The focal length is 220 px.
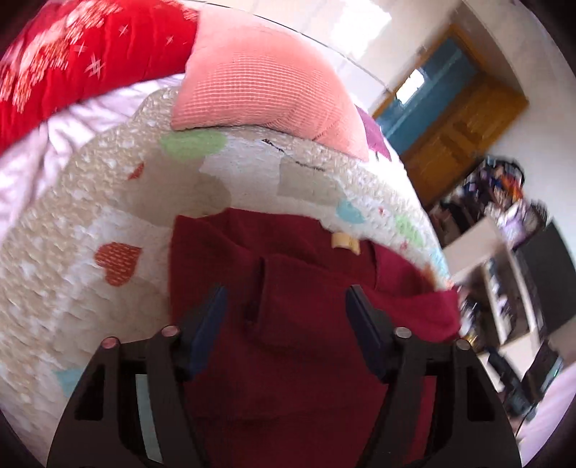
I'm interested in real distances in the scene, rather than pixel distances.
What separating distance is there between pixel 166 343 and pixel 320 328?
0.460 ft

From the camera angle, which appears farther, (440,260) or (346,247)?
(440,260)

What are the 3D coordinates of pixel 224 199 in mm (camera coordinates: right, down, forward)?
(-68, -41, 243)

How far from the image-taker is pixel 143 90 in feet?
0.958

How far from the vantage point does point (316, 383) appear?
0.161 meters

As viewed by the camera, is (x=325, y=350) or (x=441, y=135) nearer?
(x=325, y=350)

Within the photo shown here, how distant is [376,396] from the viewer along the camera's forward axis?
174 mm

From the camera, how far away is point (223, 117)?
275 mm

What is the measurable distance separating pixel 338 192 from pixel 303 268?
20.6 centimetres

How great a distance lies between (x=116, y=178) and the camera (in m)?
0.188

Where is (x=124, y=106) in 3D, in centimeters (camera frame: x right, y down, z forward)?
(-27.2, -22.0, 25.4)

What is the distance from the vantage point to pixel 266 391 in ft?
0.461

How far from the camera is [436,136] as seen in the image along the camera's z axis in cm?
224.3

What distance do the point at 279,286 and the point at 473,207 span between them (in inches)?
86.94

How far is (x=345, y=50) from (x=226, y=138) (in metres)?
1.762

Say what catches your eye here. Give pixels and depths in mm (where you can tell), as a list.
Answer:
- dark red sweater [306, 295]: 187 mm
- patchwork quilt [108, 216]: 164 mm
- red duvet [72, 53]
- pink pillow [259, 82]: 264 mm

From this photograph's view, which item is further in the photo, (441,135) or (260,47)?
(441,135)

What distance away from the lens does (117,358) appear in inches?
2.08
